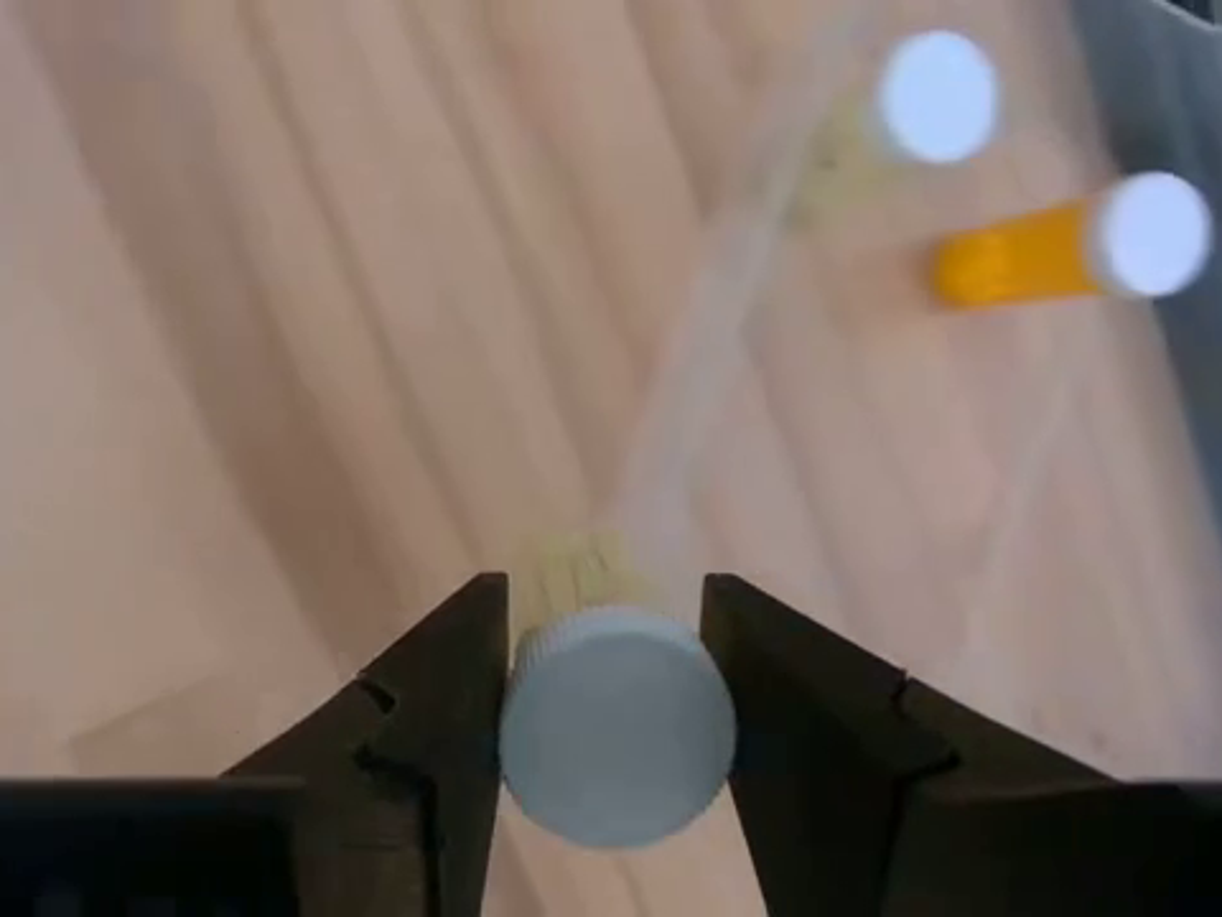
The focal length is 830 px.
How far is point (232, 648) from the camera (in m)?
0.216
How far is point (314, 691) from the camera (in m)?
0.220
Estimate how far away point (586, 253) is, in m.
0.227
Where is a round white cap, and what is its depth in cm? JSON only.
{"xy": [1149, 225], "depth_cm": 18.2}
